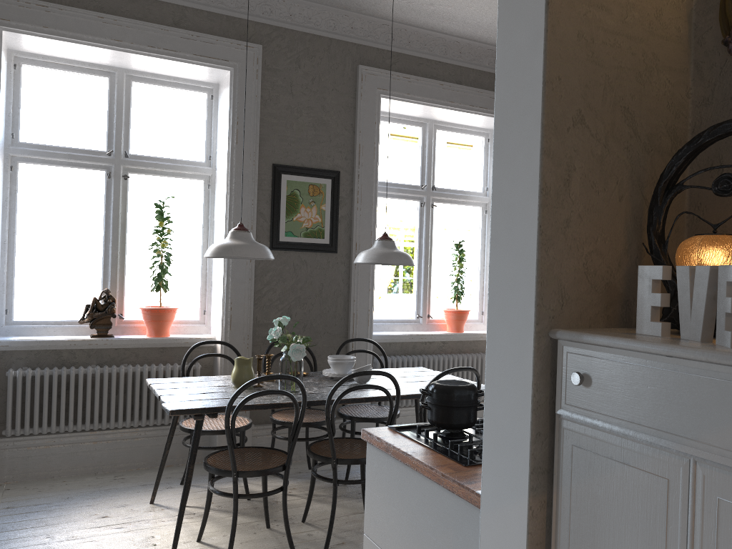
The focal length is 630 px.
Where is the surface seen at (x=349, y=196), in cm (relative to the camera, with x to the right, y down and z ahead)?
(-34, -59, 481)

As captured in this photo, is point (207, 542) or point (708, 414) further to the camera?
point (207, 542)

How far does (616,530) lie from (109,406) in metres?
3.88

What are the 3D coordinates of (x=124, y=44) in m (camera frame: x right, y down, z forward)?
(-1.72, -1.47, 4.05)

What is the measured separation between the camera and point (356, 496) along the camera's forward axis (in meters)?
3.95

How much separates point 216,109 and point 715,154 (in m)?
3.93

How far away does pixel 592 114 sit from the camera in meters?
1.41

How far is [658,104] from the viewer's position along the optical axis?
59.3 inches

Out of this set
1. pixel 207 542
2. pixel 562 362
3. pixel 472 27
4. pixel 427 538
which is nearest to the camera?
pixel 562 362

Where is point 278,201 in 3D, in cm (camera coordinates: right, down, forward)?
(-83, -52, 455)

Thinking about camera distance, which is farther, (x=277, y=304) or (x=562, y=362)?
(x=277, y=304)

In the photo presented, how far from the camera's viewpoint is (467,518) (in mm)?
1643

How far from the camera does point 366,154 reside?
4.84 m

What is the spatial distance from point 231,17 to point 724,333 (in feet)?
13.6

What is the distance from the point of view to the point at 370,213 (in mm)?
4865

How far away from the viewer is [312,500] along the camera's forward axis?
3869 mm

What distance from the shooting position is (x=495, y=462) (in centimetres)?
146

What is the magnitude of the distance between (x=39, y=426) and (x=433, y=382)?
3.14 meters

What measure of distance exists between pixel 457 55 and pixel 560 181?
4.16 m

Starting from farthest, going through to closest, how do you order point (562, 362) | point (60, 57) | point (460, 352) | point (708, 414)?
point (460, 352), point (60, 57), point (562, 362), point (708, 414)

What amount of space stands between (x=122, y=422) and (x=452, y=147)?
6974mm

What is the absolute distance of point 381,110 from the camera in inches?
209

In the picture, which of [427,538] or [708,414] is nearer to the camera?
[708,414]
